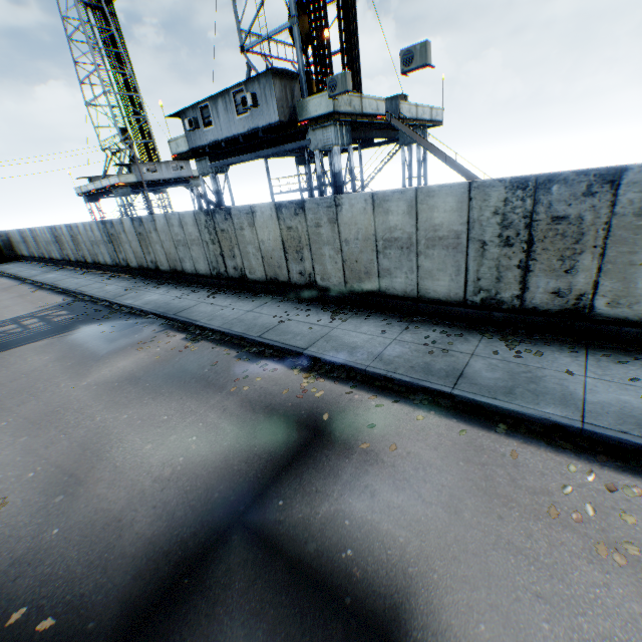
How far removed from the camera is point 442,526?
13.2 feet

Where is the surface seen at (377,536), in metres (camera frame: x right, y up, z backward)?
(0.71, -2.70, -4.03)

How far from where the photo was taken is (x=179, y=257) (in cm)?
1586

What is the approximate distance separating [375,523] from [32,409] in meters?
8.61

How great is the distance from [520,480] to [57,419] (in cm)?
922

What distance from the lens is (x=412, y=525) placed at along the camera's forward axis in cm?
409

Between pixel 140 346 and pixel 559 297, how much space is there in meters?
11.6

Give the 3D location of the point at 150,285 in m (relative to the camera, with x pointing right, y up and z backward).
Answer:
(-9.07, 1.90, -17.12)

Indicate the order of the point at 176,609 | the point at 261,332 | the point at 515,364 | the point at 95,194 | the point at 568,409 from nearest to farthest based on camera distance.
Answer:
1. the point at 176,609
2. the point at 568,409
3. the point at 515,364
4. the point at 261,332
5. the point at 95,194

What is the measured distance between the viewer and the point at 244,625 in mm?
3396

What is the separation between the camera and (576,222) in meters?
6.25

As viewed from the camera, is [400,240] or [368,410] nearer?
[368,410]

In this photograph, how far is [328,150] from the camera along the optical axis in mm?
15172

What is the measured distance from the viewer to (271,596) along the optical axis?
3602 millimetres

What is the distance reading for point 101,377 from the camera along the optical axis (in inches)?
349

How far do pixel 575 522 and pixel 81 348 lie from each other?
527 inches

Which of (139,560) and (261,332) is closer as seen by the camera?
(139,560)

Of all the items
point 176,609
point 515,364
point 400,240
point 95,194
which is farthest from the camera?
point 95,194

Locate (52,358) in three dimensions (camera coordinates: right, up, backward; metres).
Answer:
(-8.81, -1.24, -10.54)

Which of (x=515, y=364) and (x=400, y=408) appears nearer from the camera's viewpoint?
(x=400, y=408)

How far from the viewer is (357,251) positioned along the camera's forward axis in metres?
9.52

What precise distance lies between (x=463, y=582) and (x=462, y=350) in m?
4.64

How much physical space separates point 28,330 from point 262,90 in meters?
14.1
